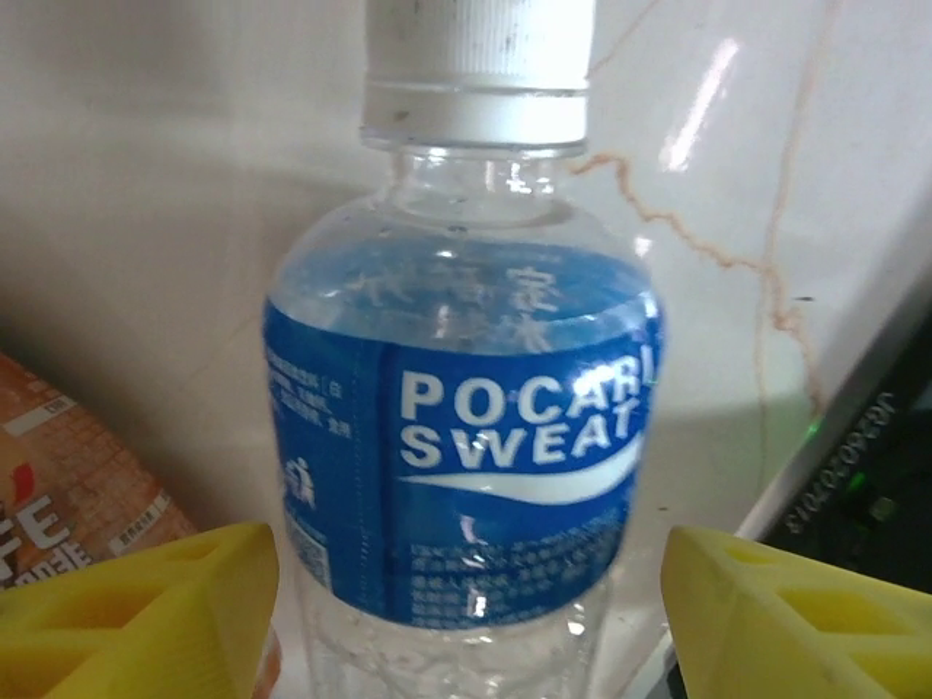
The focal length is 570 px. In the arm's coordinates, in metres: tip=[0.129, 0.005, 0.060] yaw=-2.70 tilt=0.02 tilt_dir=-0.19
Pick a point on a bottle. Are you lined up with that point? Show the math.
Bottle: pixel (503, 452)
Spot straight below the gripper: (471, 554)
Gap right in the picture ≈ 0.004 m
Gap up in the picture ≈ 0.025 m
Picture right, in the arm's axes = (cos(yaw), sin(yaw)) = (cos(-2.70), sin(-2.70)) = (-0.904, -0.427)
Picture up, in the arm's axes = (-sin(yaw), cos(yaw)) = (0.427, -0.904)
Move = gap right × picture right + gap up × picture up = 0.004 × (-0.904, -0.427) + 0.025 × (0.427, -0.904) = (0.007, -0.024) m
Goal = tip + move = (0.129, 0.005) + (0.007, -0.024) = (0.136, -0.019) m
Distance to move = √(0.007² + (-0.024)²) = 0.025 m
Lined up (within 0.02 m)? 0.025 ≥ 0.02, so no
